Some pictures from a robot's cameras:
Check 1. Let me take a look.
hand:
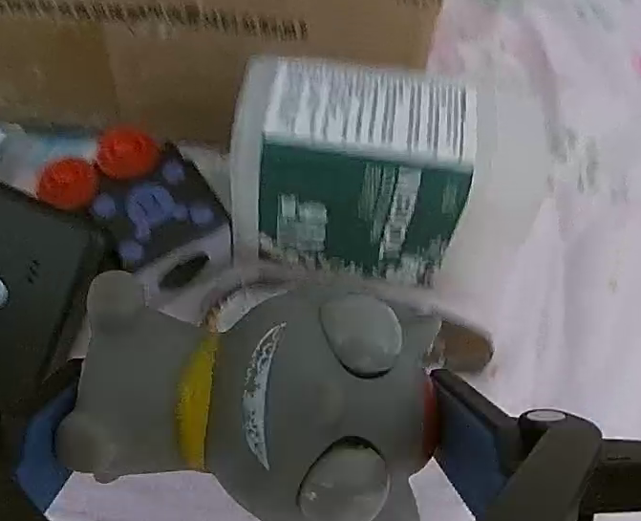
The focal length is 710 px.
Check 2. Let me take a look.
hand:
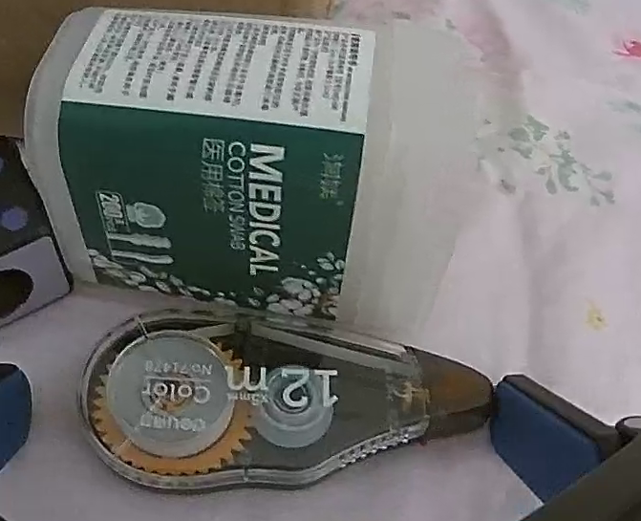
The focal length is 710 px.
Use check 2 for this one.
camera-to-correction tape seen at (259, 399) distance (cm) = 14
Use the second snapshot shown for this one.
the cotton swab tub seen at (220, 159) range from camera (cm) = 12
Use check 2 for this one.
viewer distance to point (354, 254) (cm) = 14
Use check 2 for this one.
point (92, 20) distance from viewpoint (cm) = 13
